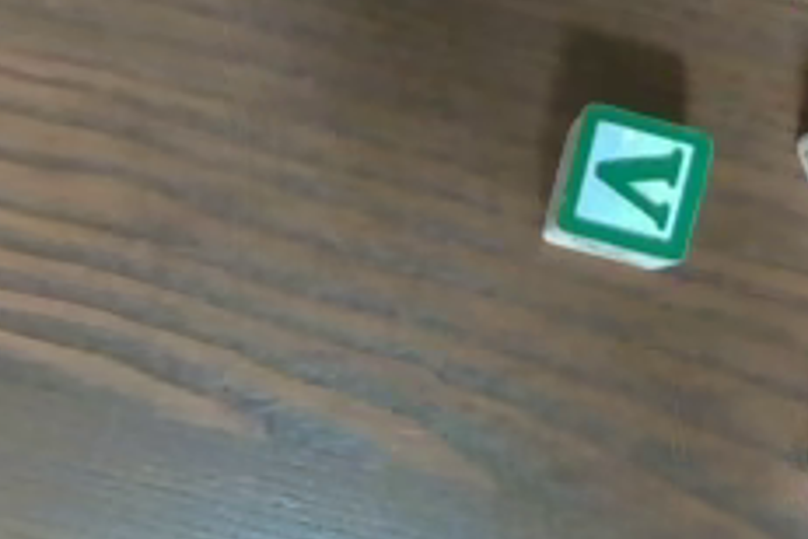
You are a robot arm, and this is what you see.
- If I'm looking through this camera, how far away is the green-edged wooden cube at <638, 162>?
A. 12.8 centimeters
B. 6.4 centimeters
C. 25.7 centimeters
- C.
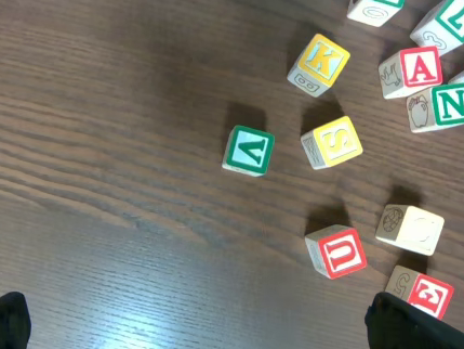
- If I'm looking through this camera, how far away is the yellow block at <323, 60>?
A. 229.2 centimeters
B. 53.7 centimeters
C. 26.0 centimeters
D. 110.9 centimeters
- C.
